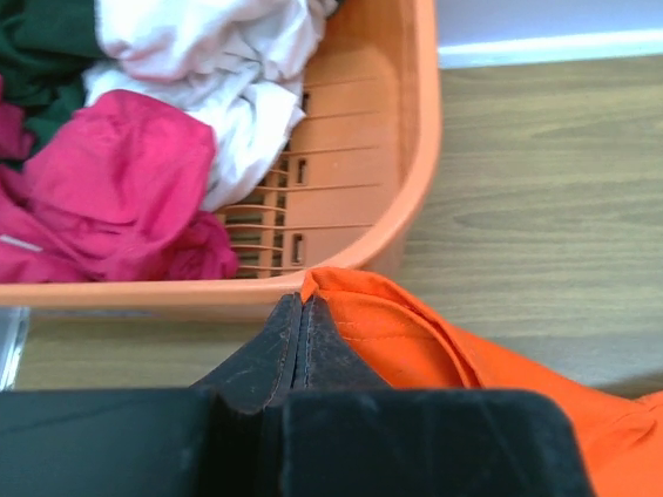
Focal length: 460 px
Along the viewing direction, how far away is pixel <459, 272>?
about 33.5 cm
At what distance from the camera does the whitish shirt at <215, 38> appear?
about 28.7 cm
Determine whether pixel <478, 2> or pixel <615, 366> is closer to the camera.
pixel <615, 366>
Taking depth into account, what's the distance between the whitish shirt at <215, 38> and the magenta shirt at <109, 190>?
about 12.0 cm
How far into the scene is the magenta shirt at <109, 190>, counting from the camera?
about 29.9 cm
please estimate depth for the dark green shirt at <15, 26>
about 34.8 cm
Range to pixel <624, 386>?
about 29.3 cm
What's the distance to pixel <499, 100> from the camera position?
about 37.6 cm
